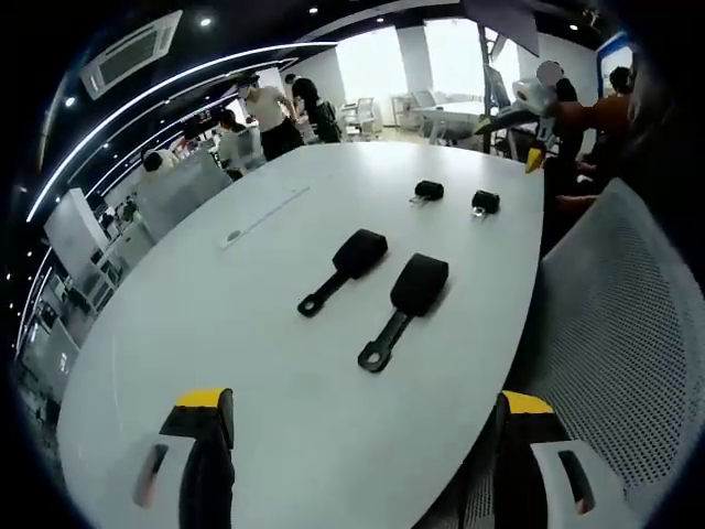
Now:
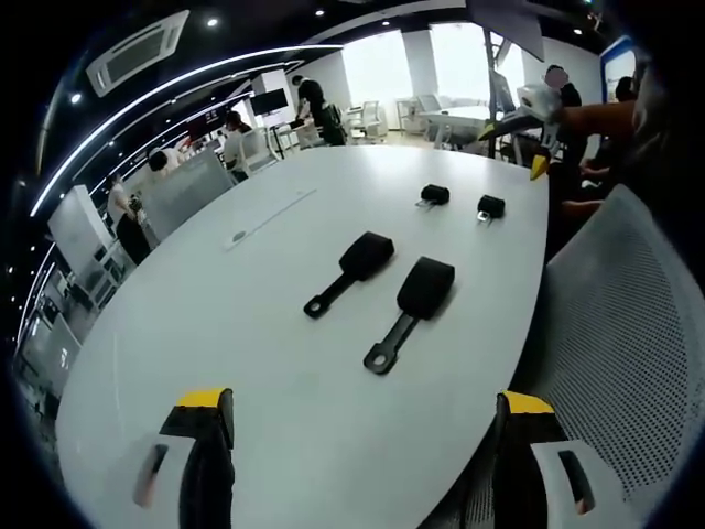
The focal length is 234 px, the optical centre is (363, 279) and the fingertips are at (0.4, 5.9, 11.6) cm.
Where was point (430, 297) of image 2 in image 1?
[424, 293]
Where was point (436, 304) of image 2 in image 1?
[430, 301]
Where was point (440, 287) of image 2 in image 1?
[433, 283]
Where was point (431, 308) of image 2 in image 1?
[425, 304]
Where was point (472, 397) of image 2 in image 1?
[467, 394]
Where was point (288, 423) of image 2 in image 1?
[284, 422]
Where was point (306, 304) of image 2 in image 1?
[300, 303]
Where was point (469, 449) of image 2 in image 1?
[466, 447]
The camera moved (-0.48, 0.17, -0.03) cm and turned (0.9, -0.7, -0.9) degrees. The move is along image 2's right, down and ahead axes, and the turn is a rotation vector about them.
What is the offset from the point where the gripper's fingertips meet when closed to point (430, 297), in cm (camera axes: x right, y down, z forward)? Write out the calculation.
Match in image 1: (424, 293)
Lens distortion: small
Without the rotation = (424, 293) rotated by (-0.9, 0.7, 0.9) degrees = (427, 298)
Shift in x = 427 - 430 = -3 px, too small to triangulate
Depth ~ 25.1 cm
Right of the camera ~ 7.4 cm
Down from the camera ~ 1.9 cm
Offset = (right, down, depth) - fingertips = (7.4, 1.9, 25.1) - (0.4, 5.9, 11.6) = (7.0, -4.0, 13.5) cm
Between the fingers? no
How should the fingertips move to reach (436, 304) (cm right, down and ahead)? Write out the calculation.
Match in image 1: (430, 301)
Lens distortion: small
Without the rotation = (430, 301) rotated by (-0.9, 0.7, 0.9) degrees = (433, 306)
Shift in x = 433 - 436 = -3 px, too small to triangulate
Depth ~ 25.5 cm
Right of the camera ~ 8.3 cm
Down from the camera ~ 2.8 cm
Offset = (right, down, depth) - fingertips = (8.3, 2.8, 25.5) - (0.4, 5.9, 11.6) = (7.9, -3.1, 13.9) cm
Between the fingers? no
